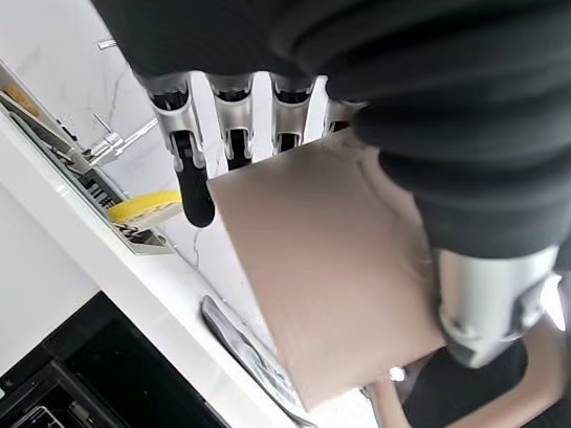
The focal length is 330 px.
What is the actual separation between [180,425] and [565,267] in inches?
18.34

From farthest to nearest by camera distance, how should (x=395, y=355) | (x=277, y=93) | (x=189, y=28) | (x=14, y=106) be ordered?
1. (x=14, y=106)
2. (x=277, y=93)
3. (x=395, y=355)
4. (x=189, y=28)

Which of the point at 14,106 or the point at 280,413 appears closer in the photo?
the point at 280,413

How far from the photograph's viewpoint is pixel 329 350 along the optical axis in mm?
103

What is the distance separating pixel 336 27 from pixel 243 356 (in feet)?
1.519

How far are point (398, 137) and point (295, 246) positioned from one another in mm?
55

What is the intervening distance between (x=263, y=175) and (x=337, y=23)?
65mm

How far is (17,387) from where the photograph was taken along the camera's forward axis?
1.268ft

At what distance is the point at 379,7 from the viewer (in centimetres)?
5.2

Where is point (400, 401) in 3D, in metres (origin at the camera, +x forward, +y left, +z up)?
(0.121, -0.043, -0.071)

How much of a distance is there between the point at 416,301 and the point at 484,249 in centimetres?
3.8

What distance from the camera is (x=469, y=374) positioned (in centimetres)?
12.0

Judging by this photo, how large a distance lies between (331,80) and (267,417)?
422mm

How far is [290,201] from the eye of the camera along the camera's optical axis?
0.113 metres

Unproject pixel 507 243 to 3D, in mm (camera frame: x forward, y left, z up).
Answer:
(69, -47, -6)

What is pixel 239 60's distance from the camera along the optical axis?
0.078 meters

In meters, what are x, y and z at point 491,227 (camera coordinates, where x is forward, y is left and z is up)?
(0.067, -0.042, -0.003)

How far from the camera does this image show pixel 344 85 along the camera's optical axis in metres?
0.065

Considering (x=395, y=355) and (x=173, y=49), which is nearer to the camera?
(x=173, y=49)

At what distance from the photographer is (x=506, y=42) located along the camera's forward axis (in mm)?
45

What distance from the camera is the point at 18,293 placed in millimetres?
396

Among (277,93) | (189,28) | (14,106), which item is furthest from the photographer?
(14,106)

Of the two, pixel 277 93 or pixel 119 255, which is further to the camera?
pixel 119 255
